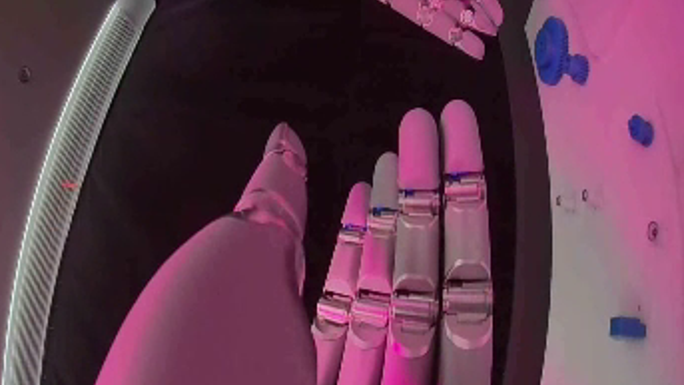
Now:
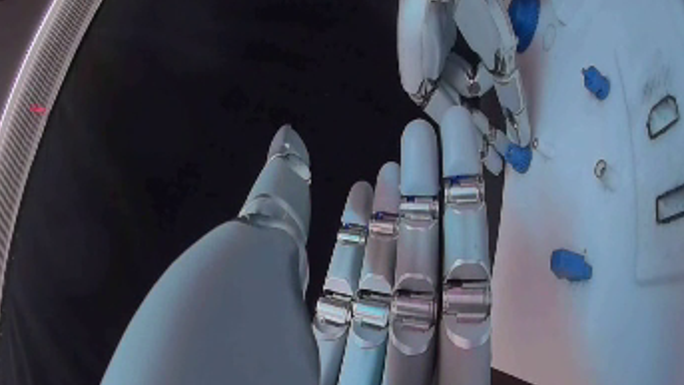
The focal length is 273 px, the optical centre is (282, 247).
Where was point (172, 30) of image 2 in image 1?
[194, 98]
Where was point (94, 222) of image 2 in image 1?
[132, 296]
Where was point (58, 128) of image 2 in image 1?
[89, 202]
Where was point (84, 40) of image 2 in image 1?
[108, 113]
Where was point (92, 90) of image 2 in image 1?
[120, 163]
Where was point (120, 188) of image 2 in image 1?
[156, 262]
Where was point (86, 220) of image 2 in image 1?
[124, 294]
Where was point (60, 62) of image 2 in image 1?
[86, 136]
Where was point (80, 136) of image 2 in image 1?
[112, 210]
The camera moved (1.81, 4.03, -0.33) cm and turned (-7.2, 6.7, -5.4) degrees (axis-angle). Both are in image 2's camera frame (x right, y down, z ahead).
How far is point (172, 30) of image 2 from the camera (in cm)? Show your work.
Match in image 1: (194, 98)
Lens distortion: too large to triangulate
Depth ~ 73.5 cm
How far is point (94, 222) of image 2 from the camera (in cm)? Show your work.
Match in image 1: (132, 296)
Lens distortion: too large to triangulate
Depth ~ 68.7 cm
